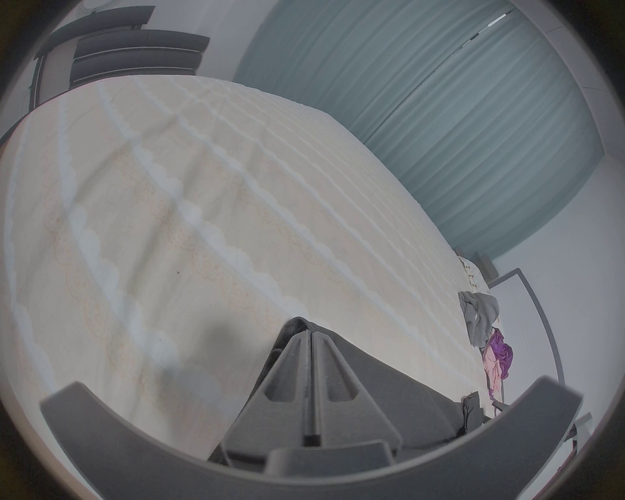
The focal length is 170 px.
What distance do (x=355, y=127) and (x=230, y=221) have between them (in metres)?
1.52

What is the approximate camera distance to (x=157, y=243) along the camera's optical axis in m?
0.09

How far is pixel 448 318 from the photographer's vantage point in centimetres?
31.9

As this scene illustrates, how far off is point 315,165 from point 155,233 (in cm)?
27.2

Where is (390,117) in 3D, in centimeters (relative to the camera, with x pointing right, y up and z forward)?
(62.4, 104.5, 104.7)

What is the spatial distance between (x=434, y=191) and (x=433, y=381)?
5.050 ft

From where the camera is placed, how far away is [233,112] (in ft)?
0.78

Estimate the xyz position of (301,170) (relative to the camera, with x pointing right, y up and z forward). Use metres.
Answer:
(-0.015, 0.125, 0.249)

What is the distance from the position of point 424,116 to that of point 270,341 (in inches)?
64.41

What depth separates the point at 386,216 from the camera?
373mm

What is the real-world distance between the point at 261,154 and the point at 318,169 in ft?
0.36

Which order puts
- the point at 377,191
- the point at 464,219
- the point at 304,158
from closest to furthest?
the point at 304,158, the point at 377,191, the point at 464,219

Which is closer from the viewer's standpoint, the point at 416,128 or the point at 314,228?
the point at 314,228

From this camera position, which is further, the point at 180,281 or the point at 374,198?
the point at 374,198

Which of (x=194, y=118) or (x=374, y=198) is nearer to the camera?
(x=194, y=118)

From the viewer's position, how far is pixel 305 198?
0.704 feet

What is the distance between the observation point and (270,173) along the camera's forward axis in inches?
7.79

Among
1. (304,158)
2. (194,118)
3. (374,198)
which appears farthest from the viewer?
(374,198)

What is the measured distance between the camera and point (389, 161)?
49.11 inches

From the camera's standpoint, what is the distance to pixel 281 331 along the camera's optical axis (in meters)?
0.11

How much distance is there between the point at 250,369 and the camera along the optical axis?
8.7 cm

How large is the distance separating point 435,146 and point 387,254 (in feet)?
4.62

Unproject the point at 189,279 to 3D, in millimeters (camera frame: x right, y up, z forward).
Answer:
(-77, -19, 93)
